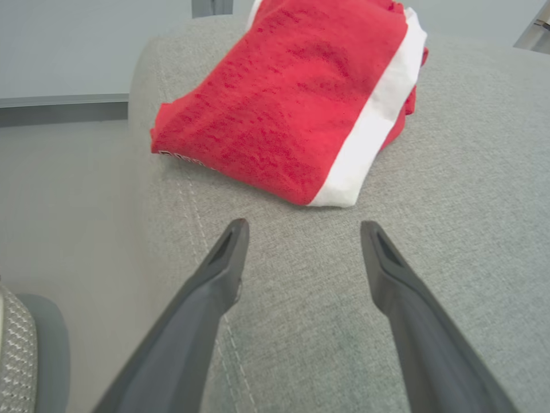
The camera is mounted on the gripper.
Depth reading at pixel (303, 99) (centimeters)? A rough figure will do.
15

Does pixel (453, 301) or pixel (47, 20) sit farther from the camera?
pixel (47, 20)

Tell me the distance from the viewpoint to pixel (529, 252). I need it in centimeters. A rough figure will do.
16

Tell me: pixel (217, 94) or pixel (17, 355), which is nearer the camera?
pixel (217, 94)

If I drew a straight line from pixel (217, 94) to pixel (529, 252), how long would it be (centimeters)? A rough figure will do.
21

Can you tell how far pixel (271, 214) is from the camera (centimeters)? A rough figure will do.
17

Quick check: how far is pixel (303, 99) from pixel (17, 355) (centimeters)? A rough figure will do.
40

